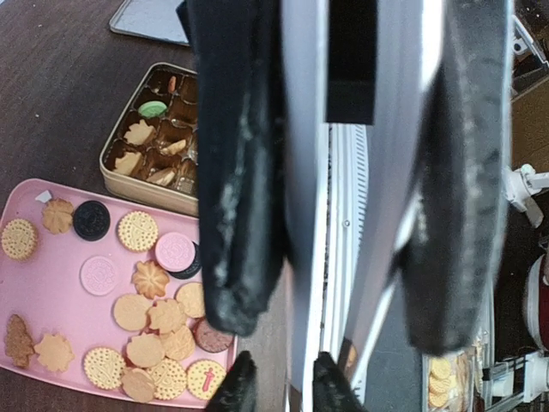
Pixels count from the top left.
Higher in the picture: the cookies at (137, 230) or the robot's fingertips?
the cookies at (137, 230)
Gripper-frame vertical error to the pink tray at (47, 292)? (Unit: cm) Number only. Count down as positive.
+8.9
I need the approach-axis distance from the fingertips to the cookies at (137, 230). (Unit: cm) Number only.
20.0
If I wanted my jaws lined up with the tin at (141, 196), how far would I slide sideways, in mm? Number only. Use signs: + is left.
+165
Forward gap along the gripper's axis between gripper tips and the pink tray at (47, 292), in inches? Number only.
4.6
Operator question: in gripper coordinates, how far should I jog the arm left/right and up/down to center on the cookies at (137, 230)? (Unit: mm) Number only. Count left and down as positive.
(+167, +53)
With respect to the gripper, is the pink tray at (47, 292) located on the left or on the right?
left
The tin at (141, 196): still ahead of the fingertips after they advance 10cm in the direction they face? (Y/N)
Y
